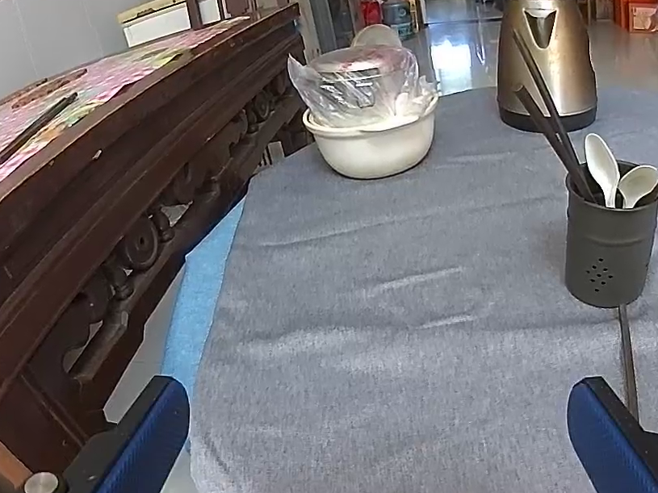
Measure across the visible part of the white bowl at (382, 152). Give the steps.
Real size ≈ 14.9 cm
Edge pixels: (318, 147), (432, 134)
Size in the image = √((432 - 318)² + (147 - 134)²) = 115 px
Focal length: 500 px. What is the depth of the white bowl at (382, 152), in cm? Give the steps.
Depth = focal length · real size / size in the image = 500 · 14.9 / 115 = 64.8 cm
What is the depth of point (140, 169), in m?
0.493
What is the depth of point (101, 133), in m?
0.420
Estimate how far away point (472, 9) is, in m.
4.369
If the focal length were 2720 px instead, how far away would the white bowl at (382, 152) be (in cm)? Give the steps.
Depth = focal length · real size / size in the image = 2720 · 14.9 / 115 = 352.4 cm
